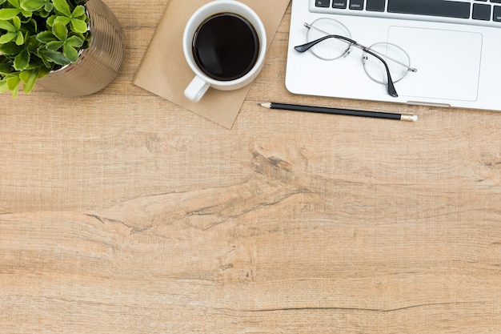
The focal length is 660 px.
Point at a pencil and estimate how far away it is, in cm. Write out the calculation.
Position in the image: (339, 111)
Edges: (259, 103), (416, 118)
Span in the image = sqrt((416 - 259)^2 + (118 - 103)^2) = 158 px
Actual span: about 18.4 cm
Depth = focal length * actual span / span in the image = 660 * 18.4 / 158 = 76.9 cm
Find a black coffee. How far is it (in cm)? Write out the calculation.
Position in the image: (226, 46)
Edges: (218, 79), (234, 14)
Span in the image = sqrt((234 - 218)^2 + (79 - 14)^2) = 67 px
Actual span: about 7.7 cm
Depth = focal length * actual span / span in the image = 660 * 7.7 / 67 = 75.9 cm
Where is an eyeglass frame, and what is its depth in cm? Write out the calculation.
Position in the image: (361, 47)
Edges: (305, 25), (415, 71)
Span in the image = sqrt((415 - 305)^2 + (71 - 25)^2) = 119 px
Actual span: about 13.7 cm
Depth = focal length * actual span / span in the image = 660 * 13.7 / 119 = 76.0 cm
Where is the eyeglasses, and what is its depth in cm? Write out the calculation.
Position in the image: (341, 50)
Edges: (304, 24), (416, 70)
Span in the image = sqrt((416 - 304)^2 + (70 - 24)^2) = 121 px
Actual span: about 14.1 cm
Depth = focal length * actual span / span in the image = 660 * 14.1 / 121 = 76.9 cm
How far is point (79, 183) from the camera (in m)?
0.783
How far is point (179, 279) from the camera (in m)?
0.779
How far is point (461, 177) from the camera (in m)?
0.777
